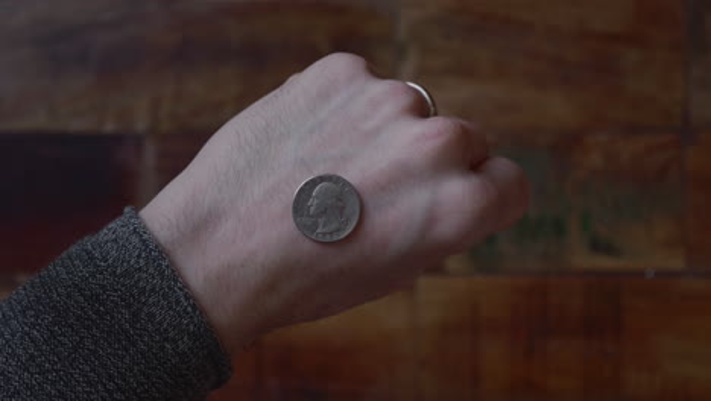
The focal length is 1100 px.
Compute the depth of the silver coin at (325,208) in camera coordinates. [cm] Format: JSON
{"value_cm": 38.6}
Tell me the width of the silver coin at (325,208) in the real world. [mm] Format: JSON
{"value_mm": 24}
